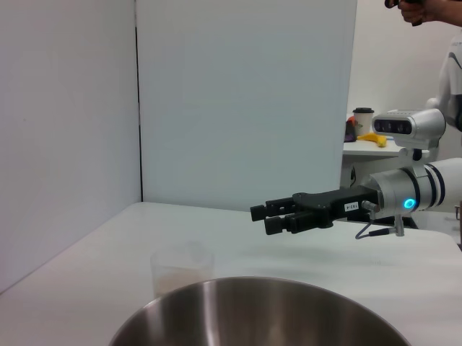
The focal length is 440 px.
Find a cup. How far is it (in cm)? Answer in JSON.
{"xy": [180, 270], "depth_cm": 47.2}
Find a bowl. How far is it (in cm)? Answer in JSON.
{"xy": [267, 310], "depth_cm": 42.6}
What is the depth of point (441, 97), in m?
2.366
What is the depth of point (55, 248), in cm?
66.1
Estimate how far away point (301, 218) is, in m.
0.528
